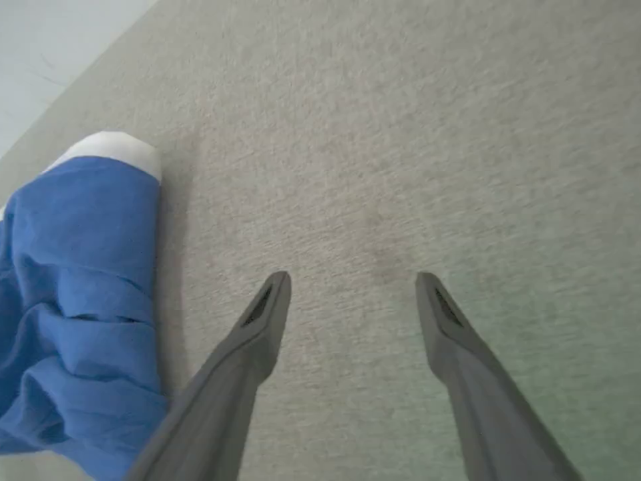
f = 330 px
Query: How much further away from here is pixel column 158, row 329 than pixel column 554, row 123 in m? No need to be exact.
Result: Pixel column 158, row 329 is farther by 0.08 metres.
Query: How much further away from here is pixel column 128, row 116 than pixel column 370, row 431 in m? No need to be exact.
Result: Pixel column 128, row 116 is farther by 0.14 metres.
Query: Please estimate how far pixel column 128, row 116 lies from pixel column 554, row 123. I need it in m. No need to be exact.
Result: Roughly 0.27 metres in a straight line.
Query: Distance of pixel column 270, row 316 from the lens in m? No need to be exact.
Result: Roughly 0.09 metres from the viewpoint.
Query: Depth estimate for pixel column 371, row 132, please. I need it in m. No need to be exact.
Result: The camera is 0.13 metres from pixel column 371, row 132.
